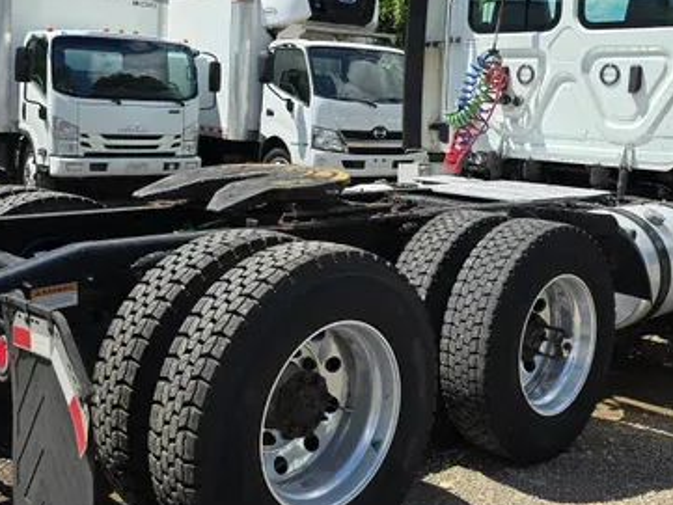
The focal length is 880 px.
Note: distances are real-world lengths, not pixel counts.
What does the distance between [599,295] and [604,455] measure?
0.71 m

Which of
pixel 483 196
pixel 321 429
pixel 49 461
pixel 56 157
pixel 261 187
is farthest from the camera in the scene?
pixel 56 157

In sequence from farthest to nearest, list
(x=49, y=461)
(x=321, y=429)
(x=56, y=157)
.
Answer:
(x=56, y=157) → (x=321, y=429) → (x=49, y=461)

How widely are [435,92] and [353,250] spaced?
3.61 m

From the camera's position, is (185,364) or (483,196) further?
(483,196)

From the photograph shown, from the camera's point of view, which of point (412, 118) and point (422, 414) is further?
point (412, 118)

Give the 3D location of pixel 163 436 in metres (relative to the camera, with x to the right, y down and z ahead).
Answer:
(-0.48, 0.51, 2.54)

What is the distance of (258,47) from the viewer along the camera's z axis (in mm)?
13202

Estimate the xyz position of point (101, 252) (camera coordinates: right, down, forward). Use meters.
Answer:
(-0.81, 0.00, 3.07)

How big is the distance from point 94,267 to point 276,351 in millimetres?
805

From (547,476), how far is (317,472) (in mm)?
1197

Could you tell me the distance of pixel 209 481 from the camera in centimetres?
250

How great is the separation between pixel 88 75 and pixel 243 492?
9.85 meters

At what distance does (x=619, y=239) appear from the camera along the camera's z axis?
4.41 m

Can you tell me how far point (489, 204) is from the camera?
4.38 metres

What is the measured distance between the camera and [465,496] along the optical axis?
354cm

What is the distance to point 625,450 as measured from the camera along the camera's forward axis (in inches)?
159

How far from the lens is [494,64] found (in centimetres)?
595

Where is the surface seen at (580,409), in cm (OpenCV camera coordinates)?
(107, 68, 388)

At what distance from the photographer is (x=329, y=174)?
405 centimetres

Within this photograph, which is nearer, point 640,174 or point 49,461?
point 49,461

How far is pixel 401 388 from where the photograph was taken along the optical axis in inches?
121

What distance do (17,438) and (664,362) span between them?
4.09 metres
